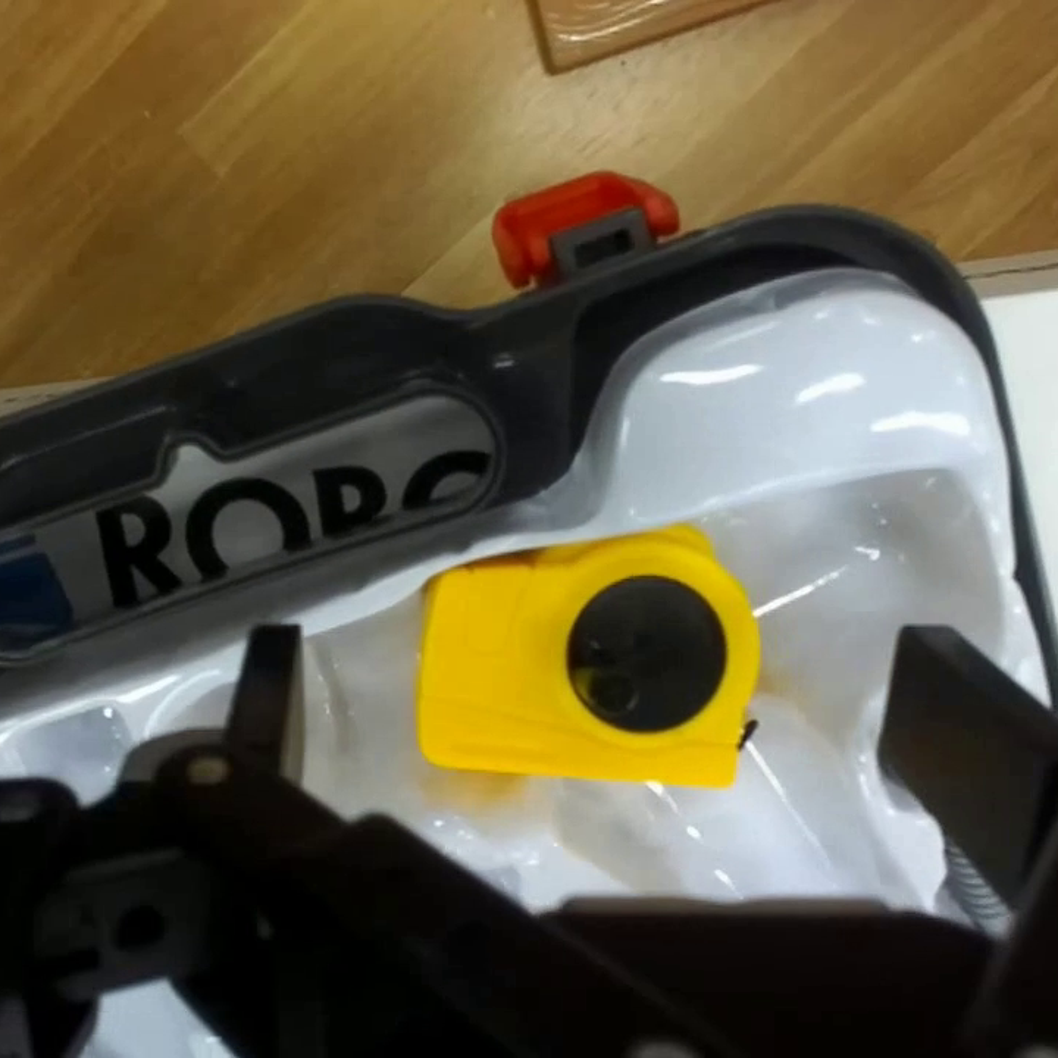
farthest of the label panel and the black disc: The label panel
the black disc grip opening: 3 centimeters
